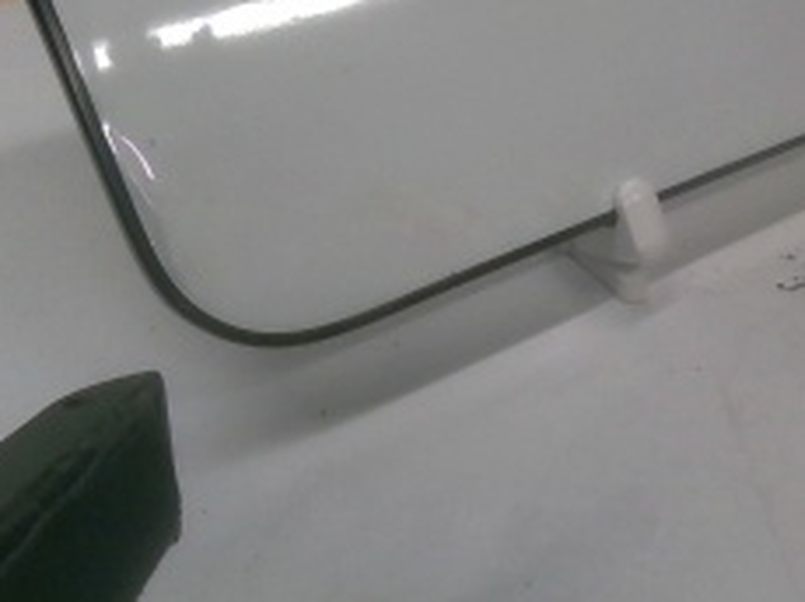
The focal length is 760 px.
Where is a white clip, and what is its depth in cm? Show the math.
Pixel: (617, 253)
Edges: (603, 279), (663, 210)
Span in the image = sqrt((663 - 603)^2 + (279 - 210)^2) = 91 px
Actual span: about 2.6 cm
Distance from the camera = focal length * actual span / span in the image = 760 * 2.6 / 91 = 21.7 cm
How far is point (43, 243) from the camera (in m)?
0.22
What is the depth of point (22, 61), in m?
0.29
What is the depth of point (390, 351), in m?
0.20
